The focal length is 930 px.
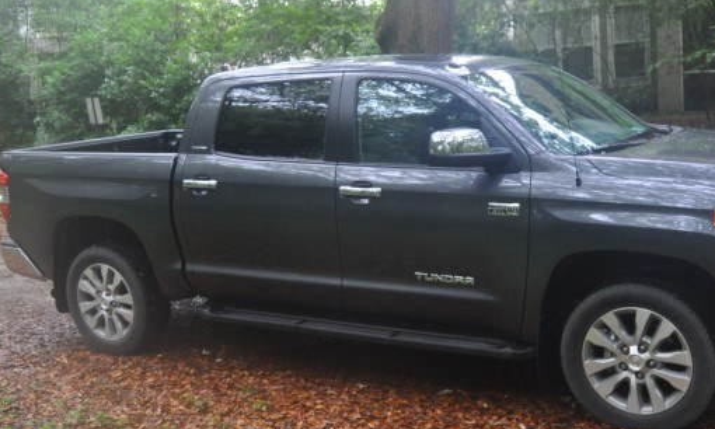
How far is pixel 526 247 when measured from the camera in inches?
190

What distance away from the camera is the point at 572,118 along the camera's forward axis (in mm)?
5447

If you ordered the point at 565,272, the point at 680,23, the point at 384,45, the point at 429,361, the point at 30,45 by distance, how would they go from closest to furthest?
the point at 565,272 → the point at 429,361 → the point at 384,45 → the point at 680,23 → the point at 30,45

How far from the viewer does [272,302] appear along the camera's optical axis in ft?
19.3

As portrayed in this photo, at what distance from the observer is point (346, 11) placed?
68.4ft

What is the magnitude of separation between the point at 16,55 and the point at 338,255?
2468 cm

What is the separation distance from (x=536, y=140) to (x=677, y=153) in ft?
2.45

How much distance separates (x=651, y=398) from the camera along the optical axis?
4.57 metres

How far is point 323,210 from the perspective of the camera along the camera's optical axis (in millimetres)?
5506

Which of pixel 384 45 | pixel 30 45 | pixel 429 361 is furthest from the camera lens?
pixel 30 45

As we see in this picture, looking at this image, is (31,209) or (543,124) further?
(31,209)

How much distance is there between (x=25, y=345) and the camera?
7.07 meters

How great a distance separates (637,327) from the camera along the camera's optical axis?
4.57m

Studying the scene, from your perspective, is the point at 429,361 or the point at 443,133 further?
the point at 429,361

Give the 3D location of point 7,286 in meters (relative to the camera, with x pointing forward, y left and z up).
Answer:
(9.29, 3.45, -0.72)

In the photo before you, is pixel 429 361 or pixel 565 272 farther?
pixel 429 361

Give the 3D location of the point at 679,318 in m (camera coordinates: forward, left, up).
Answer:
(4.45, -1.57, -0.51)

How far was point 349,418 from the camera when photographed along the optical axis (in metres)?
5.12

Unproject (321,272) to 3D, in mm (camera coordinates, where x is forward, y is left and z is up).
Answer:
(5584, 214, -350)

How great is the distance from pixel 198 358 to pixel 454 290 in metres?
2.20

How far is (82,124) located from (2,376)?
603 inches

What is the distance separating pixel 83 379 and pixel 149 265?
875mm

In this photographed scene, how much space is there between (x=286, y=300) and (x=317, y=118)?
1143 mm
